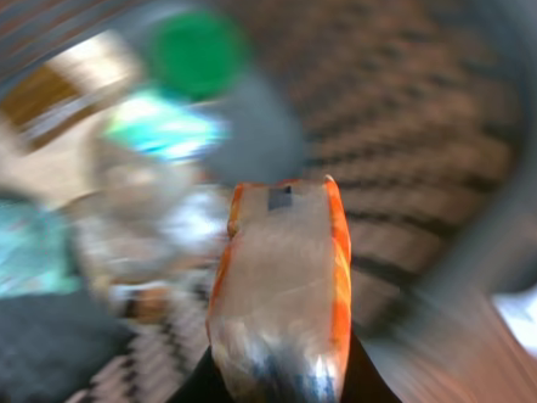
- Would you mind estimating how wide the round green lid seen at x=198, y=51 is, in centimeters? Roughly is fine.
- 7 centimeters
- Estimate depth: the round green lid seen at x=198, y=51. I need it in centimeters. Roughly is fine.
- 31 centimeters
